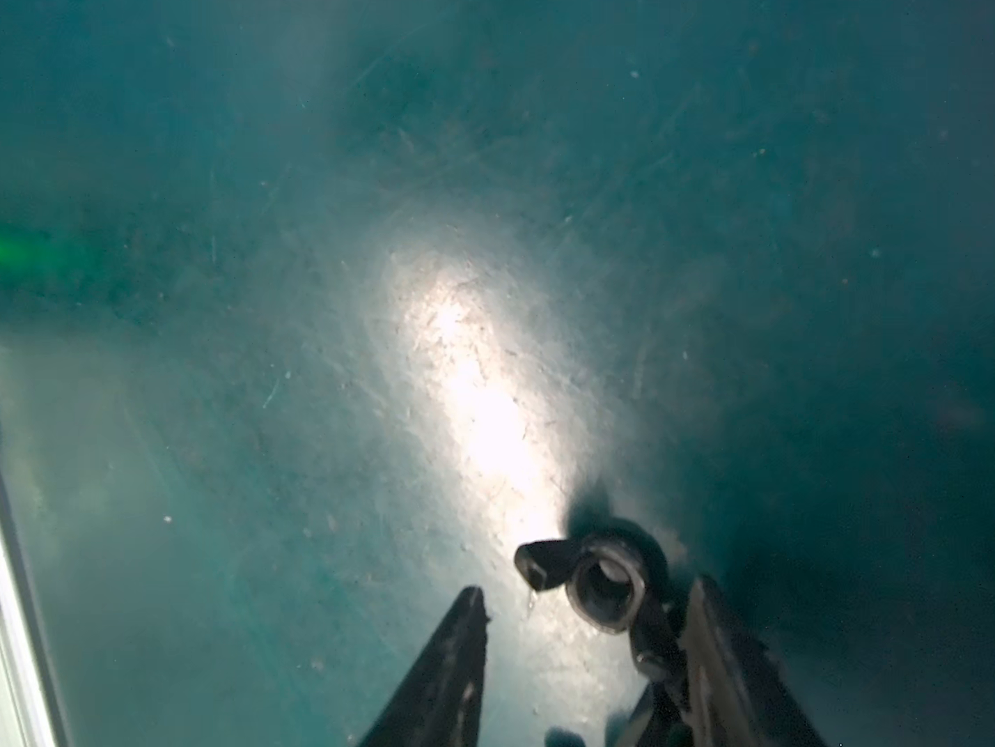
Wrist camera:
Q1. The gripper tips — how far from the dark nut near (605, 582)?
A1. 0.017 m

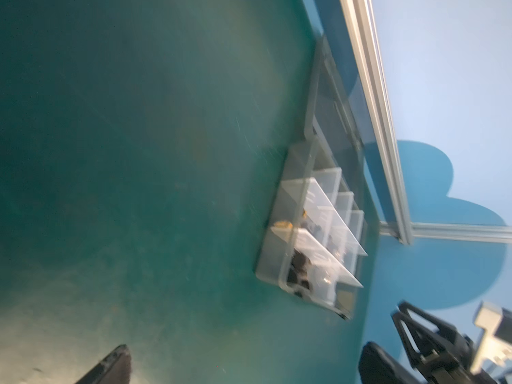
Q2. The gripper tips — how far from the box near (272, 258)?
A2. 0.184 m

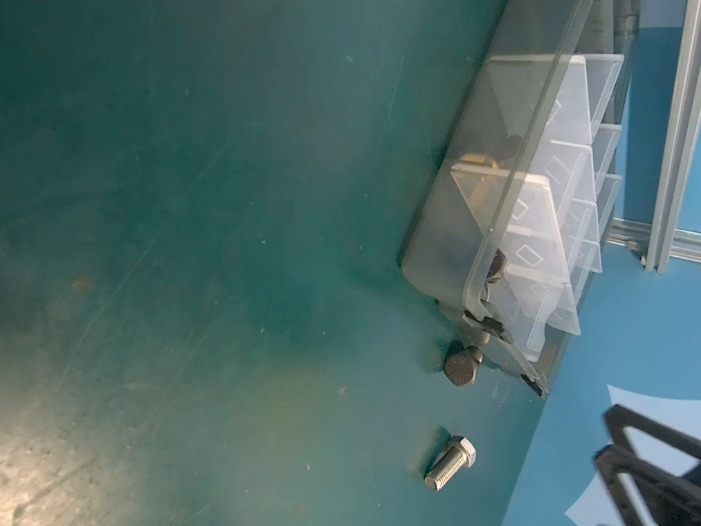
Q3. The gripper tips — how far from the dark screw near (461, 365)?
A3. 0.258 m

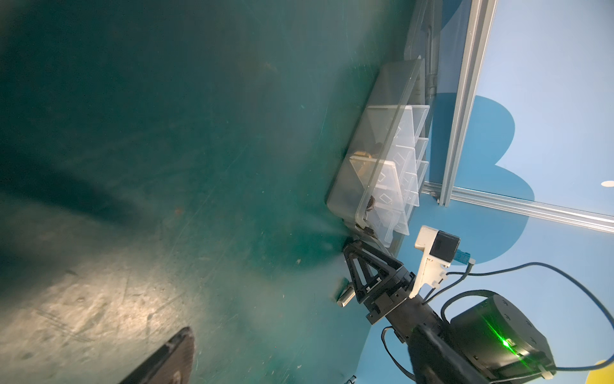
Q4. The gripper tips — how far from the silver hex-headed screw near (345, 298)?
A4. 0.309 m

